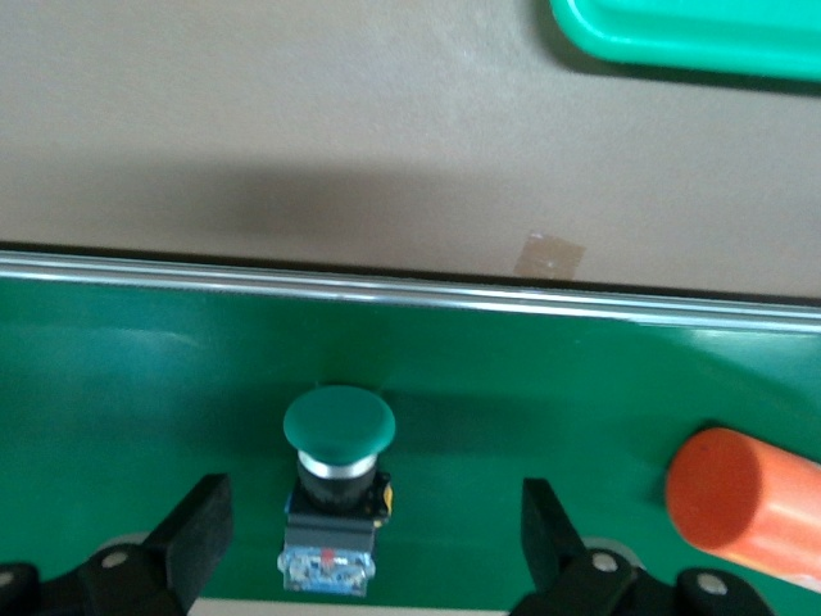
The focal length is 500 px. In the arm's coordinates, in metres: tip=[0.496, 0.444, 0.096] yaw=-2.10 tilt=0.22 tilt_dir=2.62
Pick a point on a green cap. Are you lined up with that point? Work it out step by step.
Green cap: at (340, 424)
Where the gripper would land: (382, 465)
Gap right in the picture ≈ -0.014 m
Gap up in the picture ≈ 0.017 m
Picture right, in the arm's axes = (cos(yaw), sin(yaw)) = (cos(-2.10), sin(-2.10)) = (-0.505, -0.863)
Picture up, in the arm's axes = (-sin(yaw), cos(yaw)) = (0.863, -0.505)
Move = gap right × picture right + gap up × picture up = -0.014 × (-0.505, -0.863) + 0.017 × (0.863, -0.505) = (0.022, 0.003) m
Target = tip + move = (0.496, 0.444) + (0.022, 0.003) = (0.518, 0.447) m
Distance to move = √(0.022² + 0.003²) = 0.022 m
Lined up (within 0.02 m)? 0.022 ≥ 0.02, so no
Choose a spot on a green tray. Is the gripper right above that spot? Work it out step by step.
Green tray: at (152, 377)
Where the gripper would land: (382, 465)
Gap right in the picture ≈ -0.086 m
Gap up in the picture ≈ 0.028 m
Picture right, in the arm's axes = (cos(yaw), sin(yaw)) = (cos(-2.10), sin(-2.10)) = (-0.505, -0.863)
Picture up, in the arm's axes = (-sin(yaw), cos(yaw)) = (0.863, -0.505)
Move = gap right × picture right + gap up × picture up = -0.086 × (-0.505, -0.863) + 0.028 × (0.863, -0.505) = (0.068, 0.060) m
Target = tip + move = (0.496, 0.444) + (0.068, 0.060) = (0.564, 0.504) m
Distance to move = √(0.068² + 0.060²) = 0.091 m
Lined up (within 0.02 m)? 0.091 ≥ 0.02, so no
